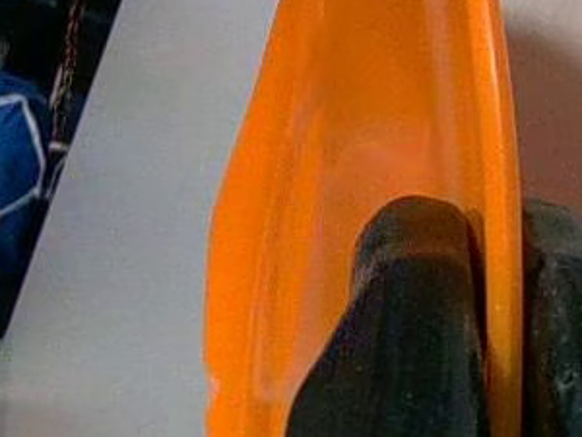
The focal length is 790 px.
Determine whether the point at (x=495, y=210) is located at a distance greater than 3.9 cm from the camera.
=> yep
Determine whether the point at (x=577, y=235) is located at a distance greater than 16 cm from the camera.
=> nope
Determine whether the point at (x=373, y=307) is located at a distance greater than 10 cm from the camera.
=> nope
